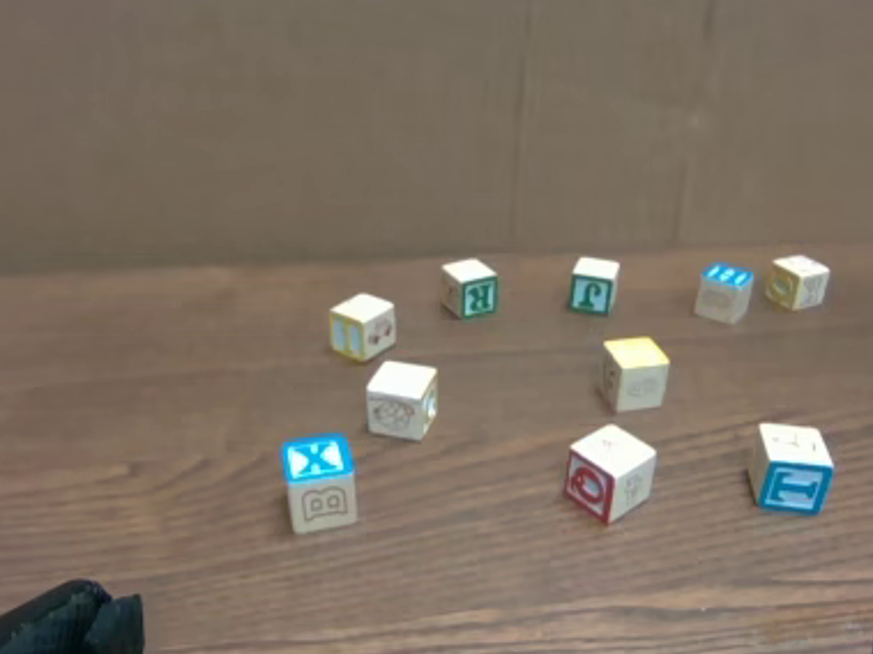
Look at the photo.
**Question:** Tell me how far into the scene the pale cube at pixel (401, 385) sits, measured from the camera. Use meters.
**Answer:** About 0.394 meters from the camera.

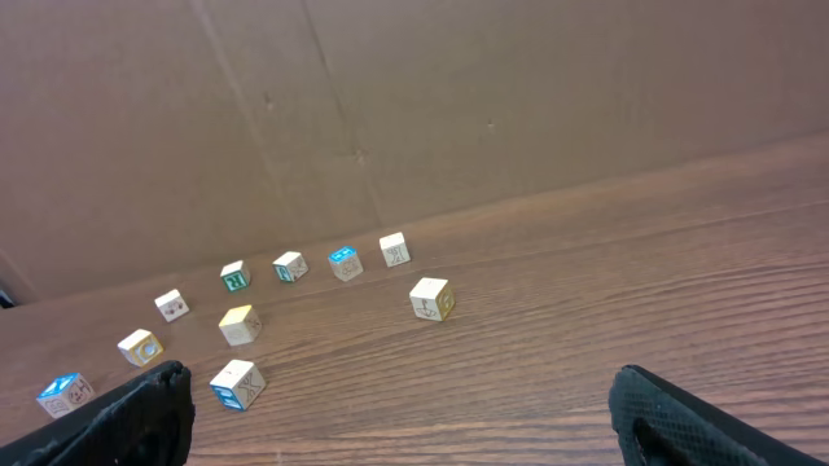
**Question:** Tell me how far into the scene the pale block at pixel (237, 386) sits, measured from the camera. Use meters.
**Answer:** About 0.370 meters from the camera.

